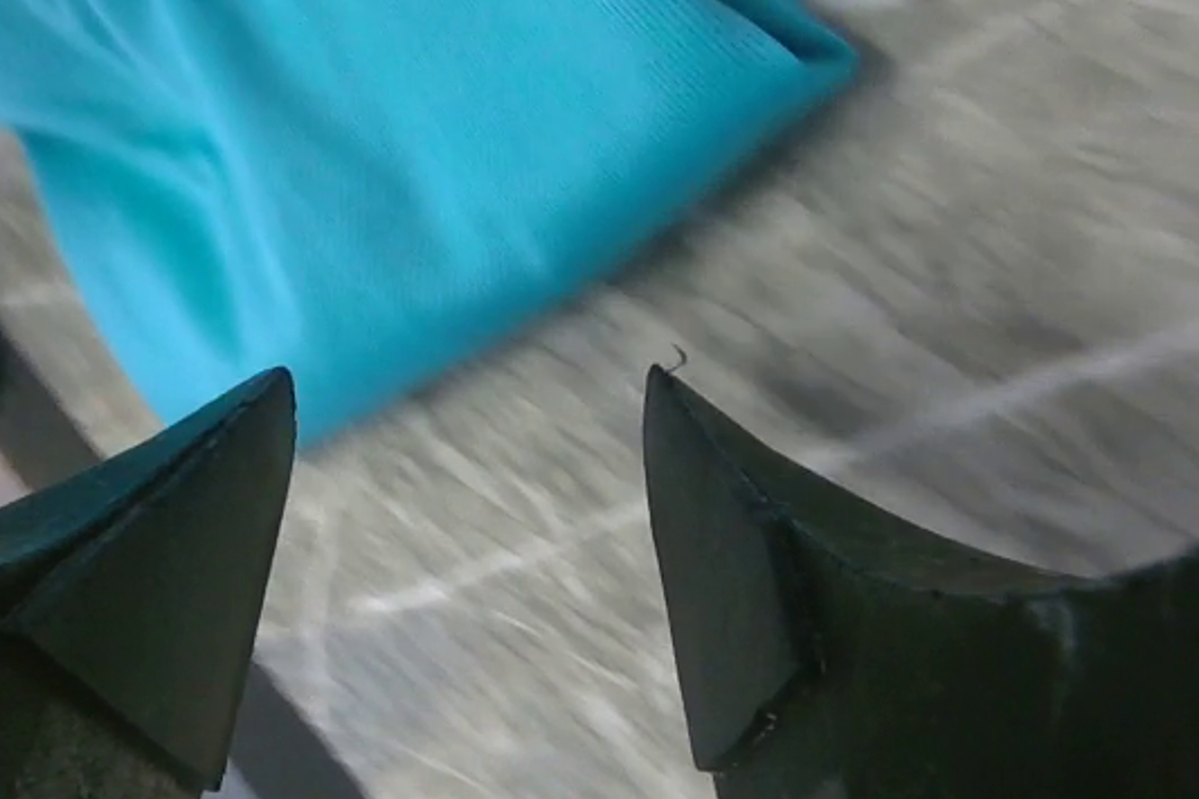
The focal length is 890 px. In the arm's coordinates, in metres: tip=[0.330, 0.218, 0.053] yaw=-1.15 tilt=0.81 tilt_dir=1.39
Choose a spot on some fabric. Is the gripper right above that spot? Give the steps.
Fabric: pixel (361, 39)
Going straight down, the gripper lands at: (601, 308)
Error right in the picture ≈ -0.034 m
Error up in the picture ≈ 0.052 m
Picture right, in the arm's axes = (cos(yaw), sin(yaw)) = (cos(-1.15), sin(-1.15)) = (0.408, -0.913)
Picture up, in the arm's axes = (-sin(yaw), cos(yaw)) = (0.913, 0.408)
Move = error right × picture right + error up × picture up = -0.034 × (0.408, -0.913) + 0.052 × (0.913, 0.408) = (0.034, 0.052) m
Target = tip + move = (0.330, 0.218) + (0.034, 0.052) = (0.364, 0.270) m
Distance to move = √(0.034² + 0.052²) = 0.062 m
Lined up (within 0.02 m)? 0.062 ≥ 0.02, so no
